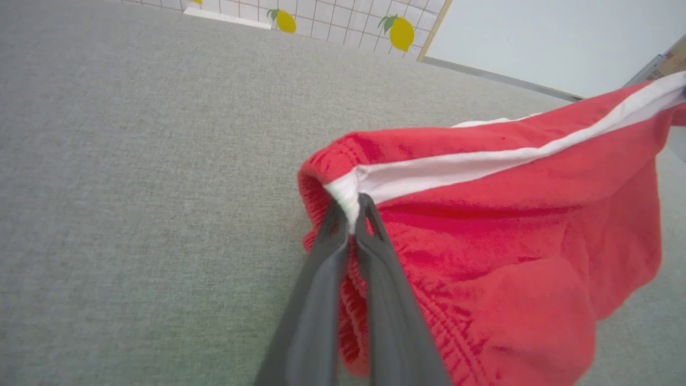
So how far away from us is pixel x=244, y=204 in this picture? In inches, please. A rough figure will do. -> 6 inches or so.
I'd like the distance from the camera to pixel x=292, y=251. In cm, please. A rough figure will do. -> 14 centimetres from the camera.
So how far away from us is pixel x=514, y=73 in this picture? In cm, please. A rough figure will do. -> Depth: 106 centimetres.
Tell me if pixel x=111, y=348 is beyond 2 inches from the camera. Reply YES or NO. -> YES
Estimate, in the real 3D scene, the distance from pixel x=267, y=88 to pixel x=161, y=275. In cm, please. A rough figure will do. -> Roughly 15 centimetres in a straight line.
